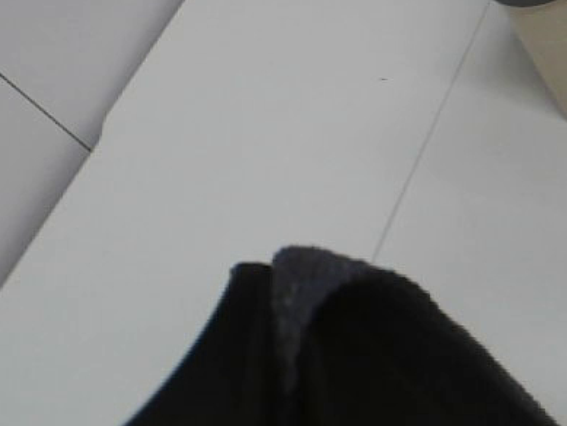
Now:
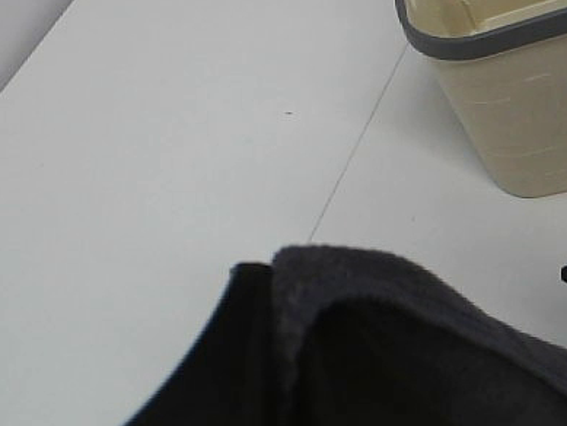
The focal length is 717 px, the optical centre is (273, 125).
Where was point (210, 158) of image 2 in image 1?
[317, 120]
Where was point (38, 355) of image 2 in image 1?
[186, 281]
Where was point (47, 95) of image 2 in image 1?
[168, 82]
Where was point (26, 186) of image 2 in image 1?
[159, 155]
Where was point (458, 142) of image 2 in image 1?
[532, 89]
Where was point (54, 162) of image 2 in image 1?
[181, 135]
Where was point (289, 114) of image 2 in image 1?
[383, 80]
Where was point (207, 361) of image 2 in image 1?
on the gripper
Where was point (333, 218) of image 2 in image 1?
[427, 157]
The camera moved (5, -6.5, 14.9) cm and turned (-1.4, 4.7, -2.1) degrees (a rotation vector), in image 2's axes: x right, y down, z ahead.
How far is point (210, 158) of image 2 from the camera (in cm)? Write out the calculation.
Match in image 1: (317, 120)
Lens distortion: small
With the camera's turn undone = (317, 120) rotated by (1.4, -4.7, 2.1) degrees = (259, 103)
Parallax in y = 103 − 158 = -55 px
Pixels from centre = 103 − 125 = -22 px
Depth = (focal length × move down − pixels from centre × move ahead) ÷ parallax = (717 × (-6.5) − (-22) × 14.9) ÷ (-55) = (-4660.5 − (-327.8)) ÷ (-55) = -4332.7 ÷ (-55) = 78.8 cm
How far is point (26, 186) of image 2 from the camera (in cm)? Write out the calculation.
Match in image 1: (159, 155)
Lens distortion: small
With the camera's turn undone = (159, 155) rotated by (1.4, -4.7, 2.1) degrees = (97, 132)
Parallax in x = 97 − 26 = 71 px
Pixels from centre = 97 − 273 = -176 px
Depth = (focal length × move right − pixels from centre × move ahead) ÷ parallax = (717 × 5 − (-176) × 14.9) ÷ 71 = (3585 − (-2622.4)) ÷ 71 = 6207.4 ÷ 71 = 87.4 cm
